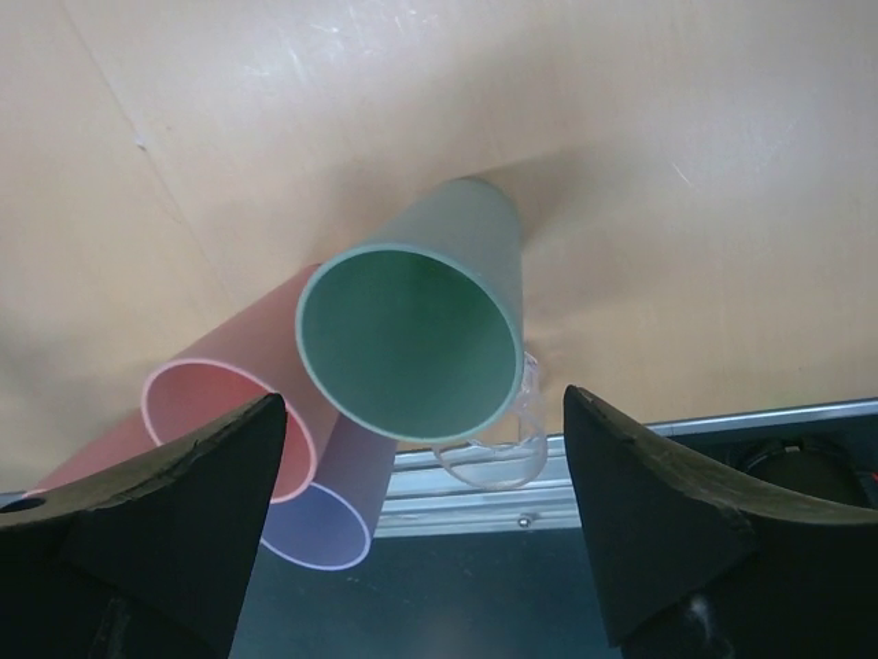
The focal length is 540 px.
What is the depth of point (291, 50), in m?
0.278
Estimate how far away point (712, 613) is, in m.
0.067
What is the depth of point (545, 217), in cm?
29.7
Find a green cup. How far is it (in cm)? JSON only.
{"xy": [409, 319], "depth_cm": 26.8}
